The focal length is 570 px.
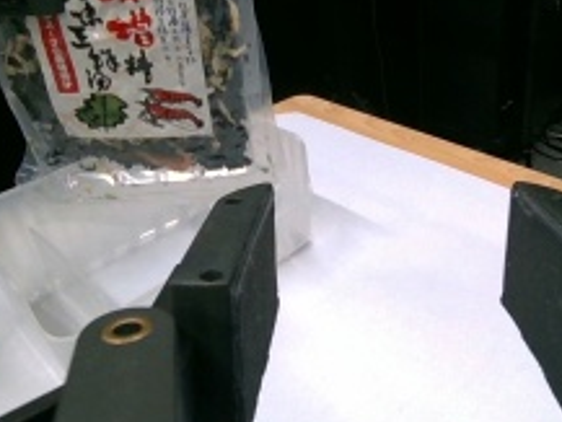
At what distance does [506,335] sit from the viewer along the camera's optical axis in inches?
14.74

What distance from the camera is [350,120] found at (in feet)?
2.341

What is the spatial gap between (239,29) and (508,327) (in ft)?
0.880

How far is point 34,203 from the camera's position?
45.4 cm

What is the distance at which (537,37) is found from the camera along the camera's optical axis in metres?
1.564

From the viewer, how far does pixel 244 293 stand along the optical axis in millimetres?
76

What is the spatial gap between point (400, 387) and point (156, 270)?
23.5cm

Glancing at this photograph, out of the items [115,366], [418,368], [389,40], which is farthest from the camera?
[389,40]

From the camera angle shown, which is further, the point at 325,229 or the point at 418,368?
the point at 325,229

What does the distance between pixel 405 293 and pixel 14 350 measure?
28.9 cm

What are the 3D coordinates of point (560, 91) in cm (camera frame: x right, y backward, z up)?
(100.8, -191.4, 42.9)

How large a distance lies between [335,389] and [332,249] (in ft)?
0.472

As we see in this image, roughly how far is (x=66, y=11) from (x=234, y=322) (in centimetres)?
32.1

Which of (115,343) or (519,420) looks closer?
(115,343)

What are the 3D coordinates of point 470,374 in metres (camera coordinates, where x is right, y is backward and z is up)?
(0.121, -0.353, -0.104)

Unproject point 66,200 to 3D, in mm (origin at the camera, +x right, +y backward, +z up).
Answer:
(-150, -416, 8)

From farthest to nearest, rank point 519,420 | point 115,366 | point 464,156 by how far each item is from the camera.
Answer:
point 464,156, point 519,420, point 115,366

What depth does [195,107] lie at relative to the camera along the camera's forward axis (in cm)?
37.6

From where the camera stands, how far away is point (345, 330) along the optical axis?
40.0 centimetres

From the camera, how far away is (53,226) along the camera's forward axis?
1.544 ft

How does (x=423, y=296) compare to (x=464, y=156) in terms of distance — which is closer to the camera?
(x=423, y=296)

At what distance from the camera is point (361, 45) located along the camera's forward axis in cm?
162.2

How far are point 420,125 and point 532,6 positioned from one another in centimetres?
56.5
